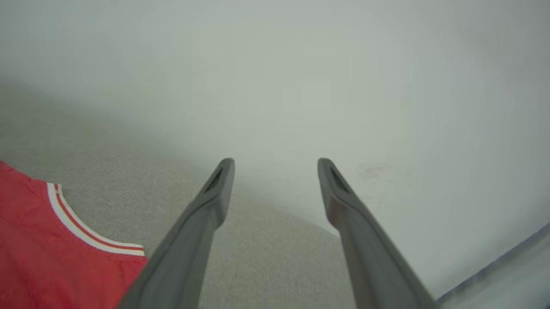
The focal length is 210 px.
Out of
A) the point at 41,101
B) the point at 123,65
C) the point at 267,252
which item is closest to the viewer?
the point at 267,252

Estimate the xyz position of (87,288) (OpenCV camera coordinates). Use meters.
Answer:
(-0.184, 0.135, 0.195)

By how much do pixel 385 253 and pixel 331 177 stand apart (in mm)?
37

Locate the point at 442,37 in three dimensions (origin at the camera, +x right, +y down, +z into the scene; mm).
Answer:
(317, -217, 379)

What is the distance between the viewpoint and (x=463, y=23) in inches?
14.00

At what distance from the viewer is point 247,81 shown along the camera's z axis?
0.499 m

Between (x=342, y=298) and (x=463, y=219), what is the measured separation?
17.29 inches

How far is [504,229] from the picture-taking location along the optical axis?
1.662 feet

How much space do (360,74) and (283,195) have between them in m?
0.383

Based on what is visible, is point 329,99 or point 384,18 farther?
point 329,99

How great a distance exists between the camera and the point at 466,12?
1.130 feet

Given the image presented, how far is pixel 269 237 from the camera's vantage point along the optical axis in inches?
13.95

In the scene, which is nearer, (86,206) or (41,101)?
(86,206)

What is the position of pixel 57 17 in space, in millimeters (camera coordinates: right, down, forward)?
(-531, -330, 474)

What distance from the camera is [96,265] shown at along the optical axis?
212mm

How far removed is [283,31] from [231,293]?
1.584ft

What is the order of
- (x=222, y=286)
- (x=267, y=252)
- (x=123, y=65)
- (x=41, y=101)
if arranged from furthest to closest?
(x=123, y=65) → (x=41, y=101) → (x=267, y=252) → (x=222, y=286)

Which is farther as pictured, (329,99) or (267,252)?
(329,99)

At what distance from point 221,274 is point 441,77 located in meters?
0.528

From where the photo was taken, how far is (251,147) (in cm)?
57.4

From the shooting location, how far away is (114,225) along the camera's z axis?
10.01 inches

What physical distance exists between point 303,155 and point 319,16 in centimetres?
32.2

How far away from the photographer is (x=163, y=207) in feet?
1.006
